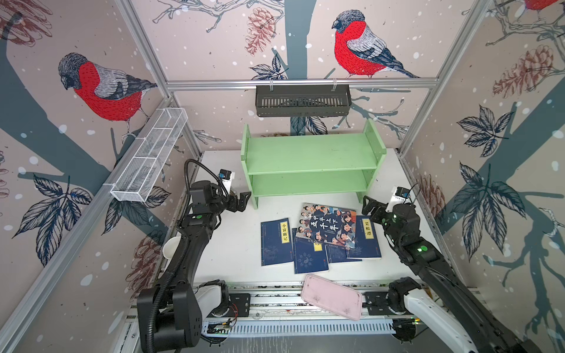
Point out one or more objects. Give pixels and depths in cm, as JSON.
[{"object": "black hanging wire basket", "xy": [307, 100], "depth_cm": 107.4}, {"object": "pink plastic case", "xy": [329, 295], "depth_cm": 73.7}]
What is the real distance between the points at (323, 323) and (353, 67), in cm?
98.9
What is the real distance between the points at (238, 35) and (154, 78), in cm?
40.0
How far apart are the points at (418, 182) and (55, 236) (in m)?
1.391
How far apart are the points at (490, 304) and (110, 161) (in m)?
1.378
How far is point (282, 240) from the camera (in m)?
0.883
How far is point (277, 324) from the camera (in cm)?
71.3
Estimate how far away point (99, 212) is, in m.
0.589
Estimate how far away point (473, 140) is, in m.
0.764
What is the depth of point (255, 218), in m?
0.973
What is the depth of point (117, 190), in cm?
65.2
